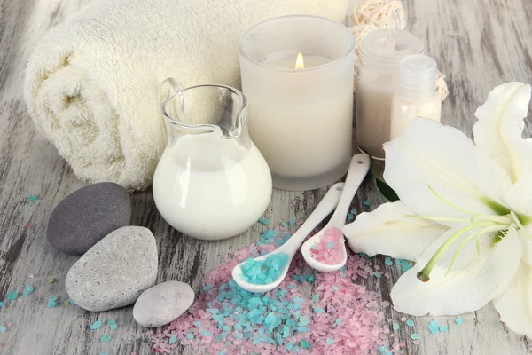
Q: Can you tell how far the small glass bottle is from the camera (cm)? No need to be exact.
A: Approximately 70 cm.
Q: How far off is the white ceramic spoon at column 340, row 213 from whoever took this picture (cm)? No need to be exact.
A: About 71 cm from the camera.
Q: depth of the glass jar with cream
Use cm. No need to be exact.
A: Depth: 74 cm.
Q: Does the gap between the lens and the glass pitcher exceed 100 cm?
A: no
